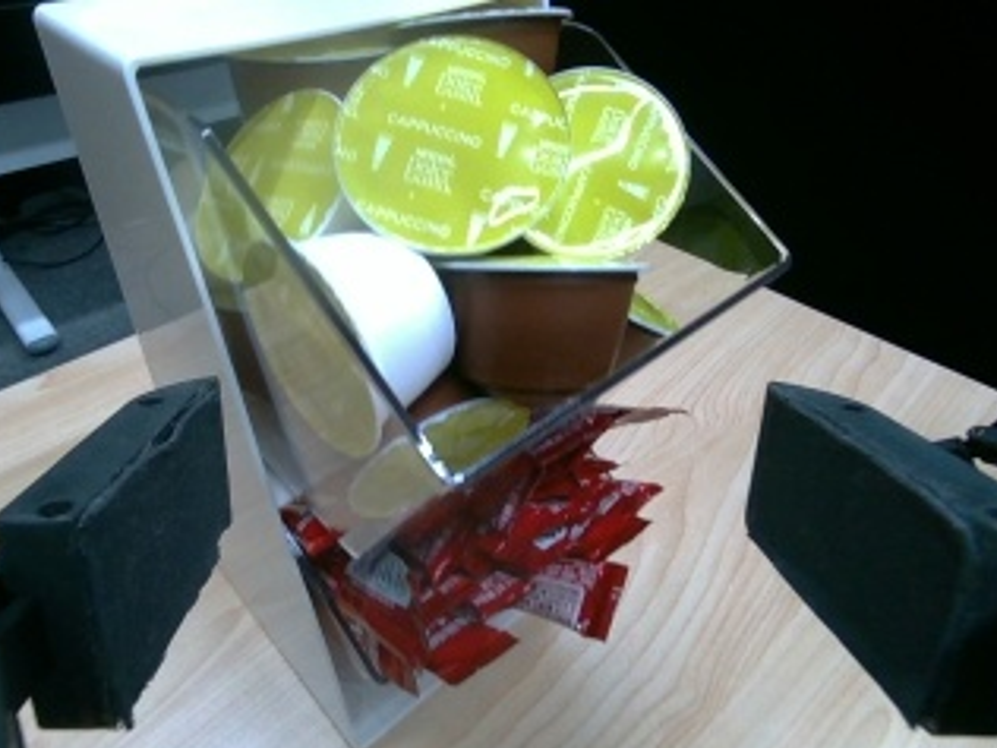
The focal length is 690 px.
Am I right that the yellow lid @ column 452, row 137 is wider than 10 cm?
no
